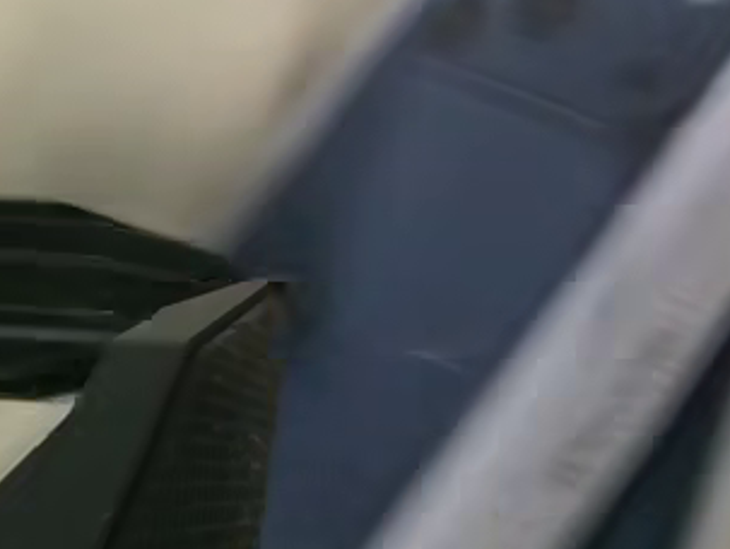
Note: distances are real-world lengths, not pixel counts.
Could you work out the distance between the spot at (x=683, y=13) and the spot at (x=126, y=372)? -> 0.113 meters.
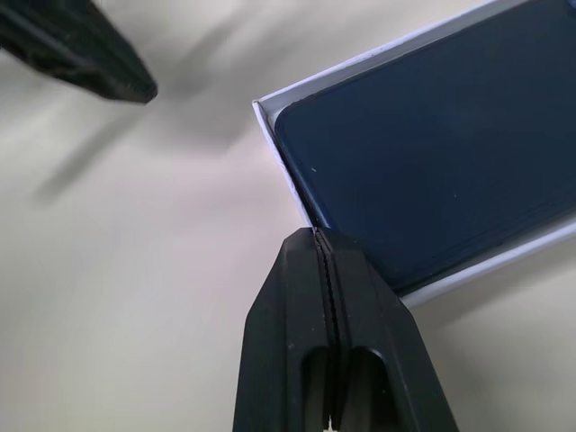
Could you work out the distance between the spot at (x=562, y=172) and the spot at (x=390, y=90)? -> 0.054 meters.
